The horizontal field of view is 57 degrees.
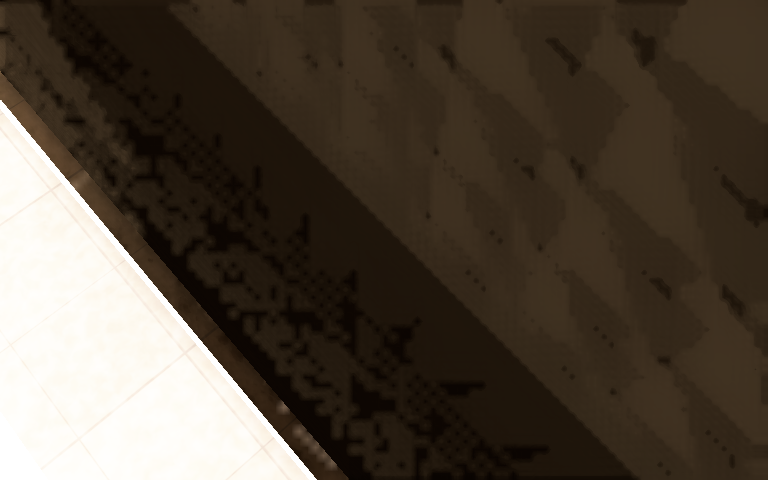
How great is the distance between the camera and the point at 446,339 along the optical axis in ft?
1.00

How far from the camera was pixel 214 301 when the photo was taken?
1.45 m

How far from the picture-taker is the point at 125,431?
1.98 m

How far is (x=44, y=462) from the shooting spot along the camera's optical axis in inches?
76.52

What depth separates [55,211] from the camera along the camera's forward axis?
2.25m

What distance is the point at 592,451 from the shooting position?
25.3cm

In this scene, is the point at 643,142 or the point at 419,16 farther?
the point at 419,16

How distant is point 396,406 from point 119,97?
34.5 cm

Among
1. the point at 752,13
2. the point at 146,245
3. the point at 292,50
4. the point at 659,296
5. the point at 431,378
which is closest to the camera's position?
the point at 752,13

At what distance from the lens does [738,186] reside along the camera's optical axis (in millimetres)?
115

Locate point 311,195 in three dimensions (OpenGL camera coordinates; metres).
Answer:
(-0.033, 0.020, -0.325)

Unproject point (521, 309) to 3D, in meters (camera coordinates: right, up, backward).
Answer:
(0.042, -0.021, -0.219)

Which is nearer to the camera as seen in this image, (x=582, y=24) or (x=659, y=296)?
(x=582, y=24)

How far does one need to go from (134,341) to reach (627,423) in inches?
80.69

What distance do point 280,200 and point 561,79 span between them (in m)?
0.26

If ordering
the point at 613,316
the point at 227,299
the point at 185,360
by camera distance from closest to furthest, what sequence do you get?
the point at 613,316, the point at 227,299, the point at 185,360

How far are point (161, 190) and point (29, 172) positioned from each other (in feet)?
5.67

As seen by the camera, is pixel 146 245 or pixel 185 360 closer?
pixel 185 360

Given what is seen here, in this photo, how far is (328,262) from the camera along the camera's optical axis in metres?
0.39

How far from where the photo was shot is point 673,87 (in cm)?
11.2

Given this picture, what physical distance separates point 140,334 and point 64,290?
281 mm

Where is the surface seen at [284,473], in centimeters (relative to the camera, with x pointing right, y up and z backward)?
(-27.0, -63.4, -193.9)

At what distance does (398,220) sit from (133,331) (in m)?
2.00
